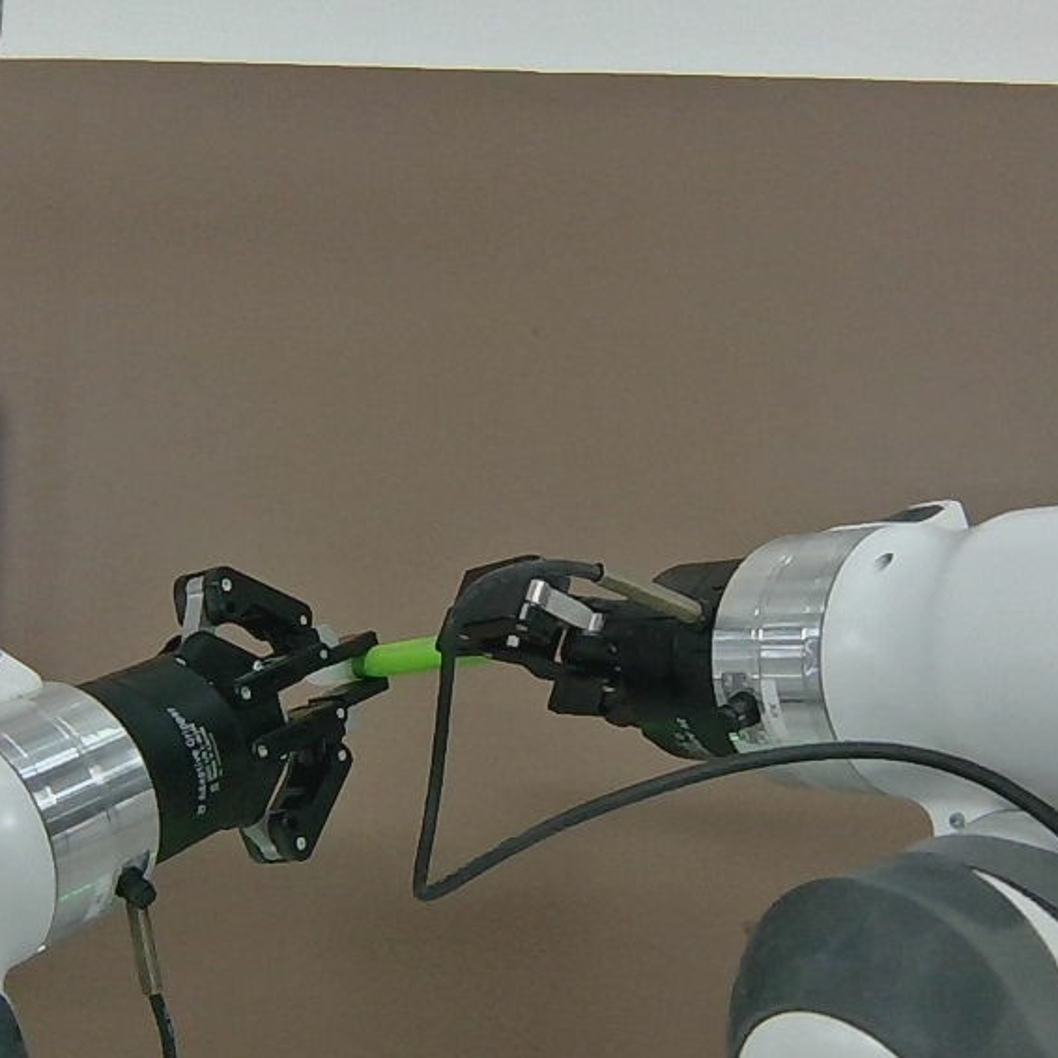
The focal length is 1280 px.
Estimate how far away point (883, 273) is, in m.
0.920
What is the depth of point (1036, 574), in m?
0.340
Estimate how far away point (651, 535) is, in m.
0.888
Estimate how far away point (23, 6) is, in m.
0.934
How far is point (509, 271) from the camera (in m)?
0.918
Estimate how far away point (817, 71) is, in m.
0.935
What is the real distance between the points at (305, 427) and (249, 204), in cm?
17.2
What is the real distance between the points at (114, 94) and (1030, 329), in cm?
67.9
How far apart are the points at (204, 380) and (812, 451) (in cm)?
42.8
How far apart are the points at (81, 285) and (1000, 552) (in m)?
0.734
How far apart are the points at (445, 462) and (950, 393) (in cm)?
35.8
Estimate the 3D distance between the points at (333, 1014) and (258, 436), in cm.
39.3
